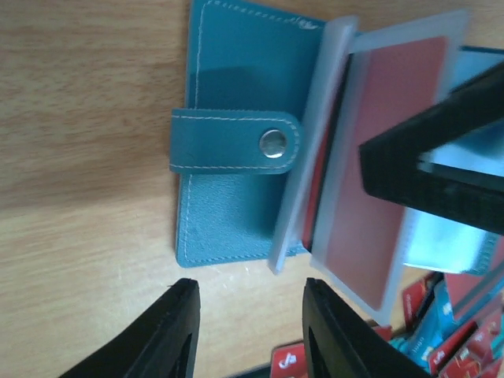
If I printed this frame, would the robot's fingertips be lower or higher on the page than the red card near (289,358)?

higher

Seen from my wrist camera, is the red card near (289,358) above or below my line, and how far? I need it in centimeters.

down 9.4

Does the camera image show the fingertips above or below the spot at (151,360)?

above

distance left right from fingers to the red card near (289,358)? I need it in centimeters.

right 2.2

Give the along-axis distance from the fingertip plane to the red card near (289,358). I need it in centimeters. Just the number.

4.5

